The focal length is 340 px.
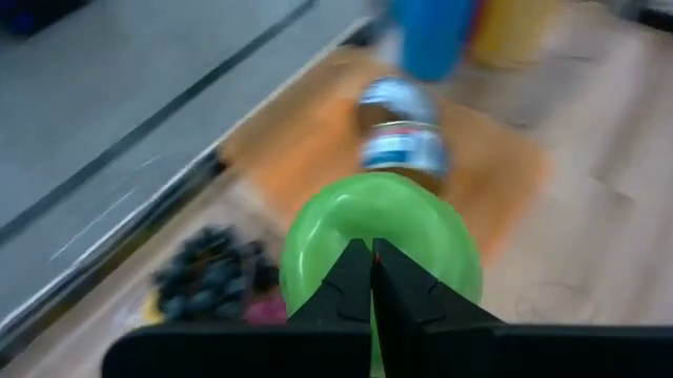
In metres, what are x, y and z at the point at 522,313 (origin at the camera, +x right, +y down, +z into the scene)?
(0.160, 0.106, 0.295)

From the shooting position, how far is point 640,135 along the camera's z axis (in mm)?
375

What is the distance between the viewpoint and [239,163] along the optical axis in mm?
357

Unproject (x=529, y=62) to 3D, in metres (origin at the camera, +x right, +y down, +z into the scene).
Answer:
(0.240, -0.163, 0.426)

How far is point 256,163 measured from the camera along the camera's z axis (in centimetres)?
38.2

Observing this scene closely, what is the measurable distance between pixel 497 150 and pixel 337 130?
176 mm

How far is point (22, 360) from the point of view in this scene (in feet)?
0.98

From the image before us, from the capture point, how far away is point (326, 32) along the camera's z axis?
1.78 metres

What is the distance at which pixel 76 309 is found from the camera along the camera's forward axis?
1.050ft

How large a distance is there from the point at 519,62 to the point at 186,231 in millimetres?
435

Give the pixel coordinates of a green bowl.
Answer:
(380, 236)

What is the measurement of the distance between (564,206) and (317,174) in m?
0.26

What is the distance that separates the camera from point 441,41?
0.38 m

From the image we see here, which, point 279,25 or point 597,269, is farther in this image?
point 279,25

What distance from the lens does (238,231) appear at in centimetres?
35.1

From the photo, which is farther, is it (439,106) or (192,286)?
(439,106)

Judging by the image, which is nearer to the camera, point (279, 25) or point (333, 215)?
point (333, 215)

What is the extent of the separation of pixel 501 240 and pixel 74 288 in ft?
1.33
